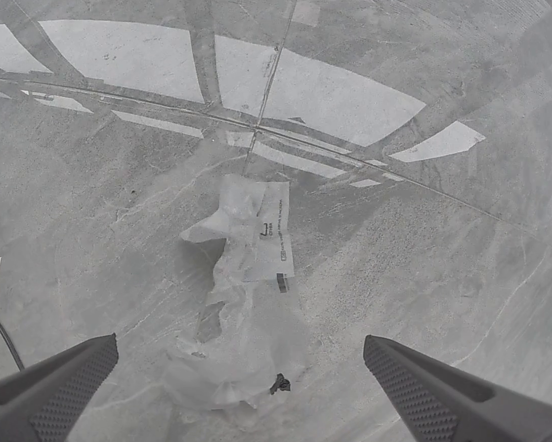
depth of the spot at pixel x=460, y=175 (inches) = 10
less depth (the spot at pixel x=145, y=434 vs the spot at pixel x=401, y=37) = spot at pixel x=145, y=434
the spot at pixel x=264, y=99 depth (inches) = 9
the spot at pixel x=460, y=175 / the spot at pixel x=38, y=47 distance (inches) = 21
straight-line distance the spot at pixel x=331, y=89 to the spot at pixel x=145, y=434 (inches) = 15
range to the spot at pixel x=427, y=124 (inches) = 10
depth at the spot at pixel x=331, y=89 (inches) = 10
